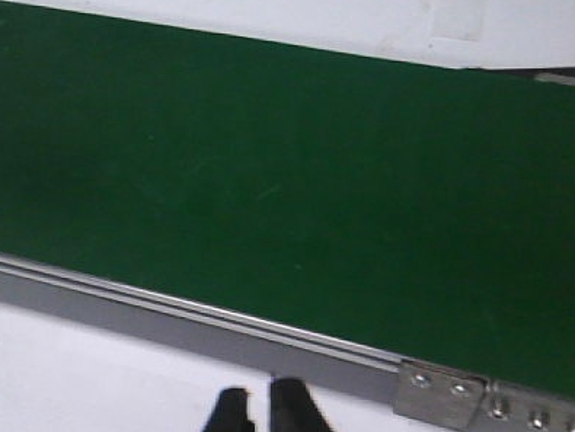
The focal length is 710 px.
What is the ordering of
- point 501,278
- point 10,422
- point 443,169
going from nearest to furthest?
point 501,278 < point 443,169 < point 10,422

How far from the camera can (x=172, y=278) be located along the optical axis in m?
0.31

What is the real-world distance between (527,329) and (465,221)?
5.3 cm

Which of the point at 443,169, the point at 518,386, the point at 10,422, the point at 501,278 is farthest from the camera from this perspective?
the point at 10,422

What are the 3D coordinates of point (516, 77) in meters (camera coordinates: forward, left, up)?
(0.349, -0.108, 0.065)

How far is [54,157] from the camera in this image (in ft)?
1.13

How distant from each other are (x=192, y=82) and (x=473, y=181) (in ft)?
0.48

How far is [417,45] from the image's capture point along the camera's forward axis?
45.6 centimetres

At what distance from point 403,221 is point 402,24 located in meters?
0.20

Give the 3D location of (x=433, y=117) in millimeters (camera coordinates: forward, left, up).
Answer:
(340, -68, 46)

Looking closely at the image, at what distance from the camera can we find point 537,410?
27.5 centimetres

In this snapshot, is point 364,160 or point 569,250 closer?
point 569,250

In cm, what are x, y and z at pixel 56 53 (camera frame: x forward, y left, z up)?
(38.0, 12.3, 8.6)

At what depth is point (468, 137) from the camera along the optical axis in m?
0.33

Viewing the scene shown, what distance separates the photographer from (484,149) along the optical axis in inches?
12.97

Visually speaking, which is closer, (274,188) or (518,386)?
(518,386)

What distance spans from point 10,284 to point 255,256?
16.1cm

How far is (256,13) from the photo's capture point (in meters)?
0.48

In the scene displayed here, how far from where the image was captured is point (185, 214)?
0.32m

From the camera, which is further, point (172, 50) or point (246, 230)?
point (172, 50)

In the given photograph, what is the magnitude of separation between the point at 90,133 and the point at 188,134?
0.05 metres

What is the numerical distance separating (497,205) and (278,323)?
107mm

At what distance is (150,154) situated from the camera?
34.2cm
